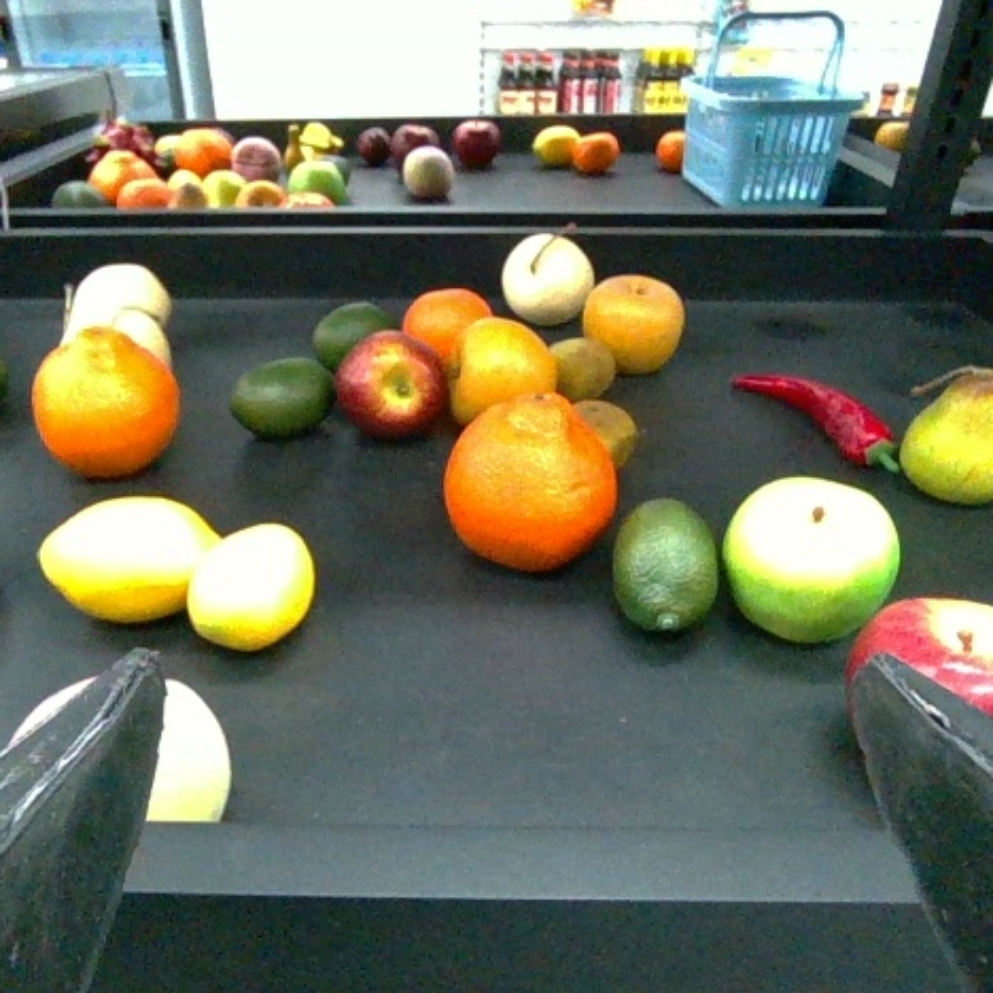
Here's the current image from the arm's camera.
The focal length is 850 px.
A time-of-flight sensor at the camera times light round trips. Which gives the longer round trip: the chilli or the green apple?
the chilli
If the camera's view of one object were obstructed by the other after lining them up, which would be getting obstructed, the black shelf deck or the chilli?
the chilli
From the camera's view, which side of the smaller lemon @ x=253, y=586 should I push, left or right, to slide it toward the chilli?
left
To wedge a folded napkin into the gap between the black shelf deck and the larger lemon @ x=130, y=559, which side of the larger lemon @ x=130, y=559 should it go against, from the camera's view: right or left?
right
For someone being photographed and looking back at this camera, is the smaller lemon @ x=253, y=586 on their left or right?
right
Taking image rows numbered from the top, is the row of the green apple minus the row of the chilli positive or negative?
positive
